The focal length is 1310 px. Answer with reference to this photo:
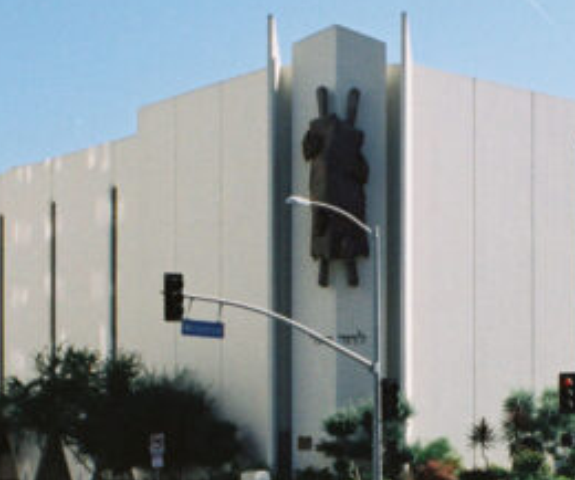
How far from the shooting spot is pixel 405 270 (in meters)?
49.5

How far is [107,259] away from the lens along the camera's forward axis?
61.5 m

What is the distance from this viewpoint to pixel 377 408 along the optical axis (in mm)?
37796

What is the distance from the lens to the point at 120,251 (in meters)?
60.3

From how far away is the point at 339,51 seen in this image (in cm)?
4993

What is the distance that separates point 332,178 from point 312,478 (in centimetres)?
1093

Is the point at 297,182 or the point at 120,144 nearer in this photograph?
the point at 297,182

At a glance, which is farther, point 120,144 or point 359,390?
point 120,144

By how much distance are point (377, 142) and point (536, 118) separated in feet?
26.9

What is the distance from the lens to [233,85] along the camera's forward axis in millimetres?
53380

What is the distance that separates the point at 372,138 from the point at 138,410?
45.7ft

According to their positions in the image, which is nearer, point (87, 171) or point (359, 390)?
point (359, 390)

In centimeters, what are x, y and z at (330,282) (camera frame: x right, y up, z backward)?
(160, -156, -4882)

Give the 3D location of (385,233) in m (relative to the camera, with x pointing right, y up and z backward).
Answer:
(3.79, 0.26, -50.67)

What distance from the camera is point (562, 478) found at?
149ft

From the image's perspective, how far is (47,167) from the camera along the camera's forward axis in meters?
67.5

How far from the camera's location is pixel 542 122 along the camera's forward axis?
179ft

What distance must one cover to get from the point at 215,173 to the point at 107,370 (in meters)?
9.19

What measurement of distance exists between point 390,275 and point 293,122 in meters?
7.08

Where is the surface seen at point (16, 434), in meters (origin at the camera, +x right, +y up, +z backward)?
(-13.21, -9.57, -66.13)

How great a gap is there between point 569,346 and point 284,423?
41.9 feet
